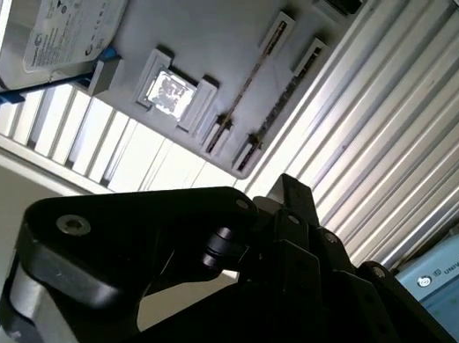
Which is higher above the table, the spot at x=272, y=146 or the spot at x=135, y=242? spot at x=135, y=242
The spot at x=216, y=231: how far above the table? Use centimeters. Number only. 26.3
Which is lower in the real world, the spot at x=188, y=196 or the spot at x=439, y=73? spot at x=439, y=73
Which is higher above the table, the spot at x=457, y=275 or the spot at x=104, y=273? spot at x=104, y=273
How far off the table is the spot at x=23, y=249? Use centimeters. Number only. 29.5
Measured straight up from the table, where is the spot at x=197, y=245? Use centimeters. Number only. 26.6
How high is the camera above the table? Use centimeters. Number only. 35.3
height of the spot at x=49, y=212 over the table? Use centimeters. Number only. 28.7
